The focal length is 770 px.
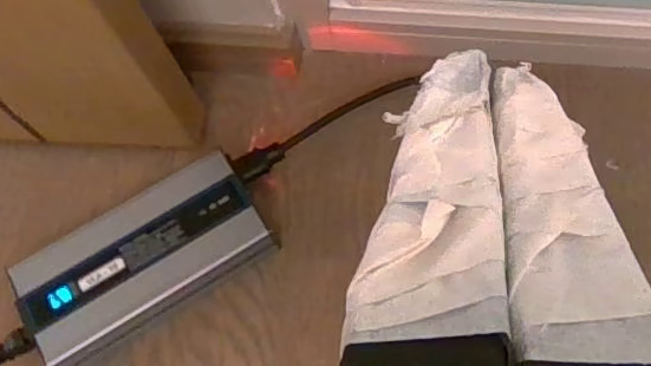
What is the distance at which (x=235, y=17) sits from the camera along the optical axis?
74.5cm

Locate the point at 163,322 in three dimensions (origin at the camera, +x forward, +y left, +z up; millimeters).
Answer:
(730, 144, -126)

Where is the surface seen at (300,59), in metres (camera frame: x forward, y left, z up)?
(0.799, 0.024, 0.130)

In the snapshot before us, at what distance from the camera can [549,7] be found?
2.327 feet

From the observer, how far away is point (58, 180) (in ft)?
2.604

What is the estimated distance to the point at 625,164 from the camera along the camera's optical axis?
72.3 cm

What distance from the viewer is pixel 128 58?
0.593 m

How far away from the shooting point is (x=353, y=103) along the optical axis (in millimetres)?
776

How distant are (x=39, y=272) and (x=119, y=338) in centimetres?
9.1

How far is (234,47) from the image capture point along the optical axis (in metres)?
0.776

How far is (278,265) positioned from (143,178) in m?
0.164

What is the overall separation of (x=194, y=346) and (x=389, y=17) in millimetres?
360

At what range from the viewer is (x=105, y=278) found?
0.698m

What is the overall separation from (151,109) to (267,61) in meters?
0.151

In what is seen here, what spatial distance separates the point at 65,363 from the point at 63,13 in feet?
1.028

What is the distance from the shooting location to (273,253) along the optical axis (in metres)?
0.737

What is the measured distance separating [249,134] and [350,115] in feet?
0.337

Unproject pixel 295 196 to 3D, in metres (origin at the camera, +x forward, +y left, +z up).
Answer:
(0.754, 0.026, -0.012)
